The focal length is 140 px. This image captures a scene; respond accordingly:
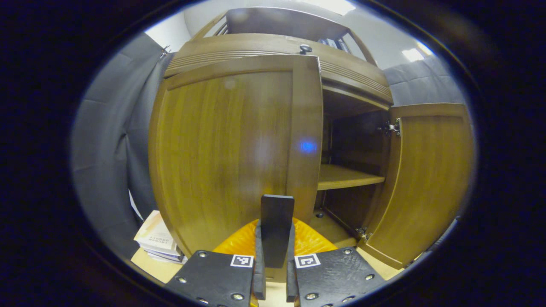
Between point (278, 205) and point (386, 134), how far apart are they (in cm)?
39.3

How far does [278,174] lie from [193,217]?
0.170 meters

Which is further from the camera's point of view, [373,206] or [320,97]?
[373,206]

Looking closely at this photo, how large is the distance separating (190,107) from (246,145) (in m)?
0.107

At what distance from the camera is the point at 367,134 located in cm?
38.1

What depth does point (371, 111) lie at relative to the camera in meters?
0.330

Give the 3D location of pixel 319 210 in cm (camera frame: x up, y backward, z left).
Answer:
(-33.7, -64.4, -25.0)

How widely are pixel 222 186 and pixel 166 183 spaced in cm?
11.4

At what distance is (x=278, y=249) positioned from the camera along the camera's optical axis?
4.10 inches

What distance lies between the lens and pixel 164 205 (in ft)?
0.597

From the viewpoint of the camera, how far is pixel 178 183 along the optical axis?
6.77 inches

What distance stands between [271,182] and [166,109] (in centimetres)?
21.0

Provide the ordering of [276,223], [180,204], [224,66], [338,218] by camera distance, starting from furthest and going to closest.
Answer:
[338,218] → [180,204] → [224,66] → [276,223]

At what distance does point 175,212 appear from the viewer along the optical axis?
18.1 centimetres

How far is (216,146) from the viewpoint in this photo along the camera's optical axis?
6.32 inches

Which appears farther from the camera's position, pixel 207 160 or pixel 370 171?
pixel 370 171

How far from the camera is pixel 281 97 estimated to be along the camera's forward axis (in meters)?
0.146

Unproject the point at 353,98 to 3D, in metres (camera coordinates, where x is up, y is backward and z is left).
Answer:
(0.155, -0.260, -0.195)

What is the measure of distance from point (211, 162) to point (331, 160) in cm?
58.3

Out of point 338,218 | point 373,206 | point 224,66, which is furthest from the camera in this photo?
point 338,218

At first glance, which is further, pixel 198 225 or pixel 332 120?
pixel 332 120

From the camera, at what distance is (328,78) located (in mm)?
224

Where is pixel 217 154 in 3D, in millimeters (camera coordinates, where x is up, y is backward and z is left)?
(1, -162, 69)
